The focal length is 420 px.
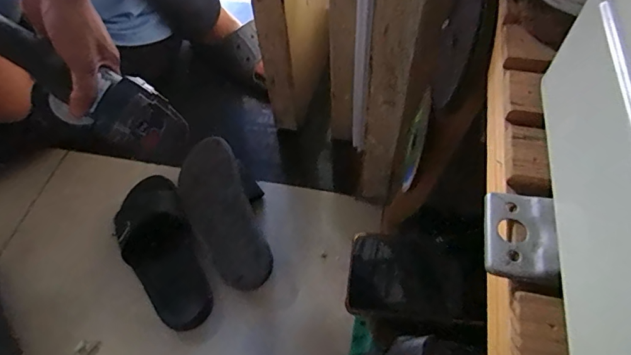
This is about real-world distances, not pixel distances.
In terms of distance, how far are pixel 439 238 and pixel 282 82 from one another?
357 millimetres

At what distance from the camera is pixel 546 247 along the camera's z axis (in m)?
0.173

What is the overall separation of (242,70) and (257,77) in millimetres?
39

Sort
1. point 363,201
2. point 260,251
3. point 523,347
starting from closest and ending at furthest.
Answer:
point 523,347
point 260,251
point 363,201

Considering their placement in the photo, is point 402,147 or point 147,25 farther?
point 147,25

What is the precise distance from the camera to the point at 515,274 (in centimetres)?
16.9

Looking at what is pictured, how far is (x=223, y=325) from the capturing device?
0.625 m

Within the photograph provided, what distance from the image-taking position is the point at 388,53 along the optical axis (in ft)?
1.508

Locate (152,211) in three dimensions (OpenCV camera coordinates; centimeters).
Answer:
(-26.0, 5.4, 67.8)

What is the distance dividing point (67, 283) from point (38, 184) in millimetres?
236

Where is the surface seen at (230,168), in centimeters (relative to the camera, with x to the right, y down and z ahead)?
(-14.1, -1.5, 70.8)

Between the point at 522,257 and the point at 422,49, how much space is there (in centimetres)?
31.0

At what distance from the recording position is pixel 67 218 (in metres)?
0.763

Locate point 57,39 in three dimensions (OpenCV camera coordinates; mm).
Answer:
(-259, -139, 426)

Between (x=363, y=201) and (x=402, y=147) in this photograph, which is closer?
(x=402, y=147)

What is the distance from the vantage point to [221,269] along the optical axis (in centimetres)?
64.6

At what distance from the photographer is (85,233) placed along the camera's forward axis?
2.417ft

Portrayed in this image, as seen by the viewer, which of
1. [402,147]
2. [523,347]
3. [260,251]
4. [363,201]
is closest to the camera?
[523,347]

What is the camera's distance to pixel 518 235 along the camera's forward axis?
17.9 centimetres

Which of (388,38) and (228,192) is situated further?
(228,192)

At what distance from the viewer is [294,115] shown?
76.2cm

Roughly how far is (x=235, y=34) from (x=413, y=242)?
577 millimetres

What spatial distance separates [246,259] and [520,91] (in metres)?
0.505
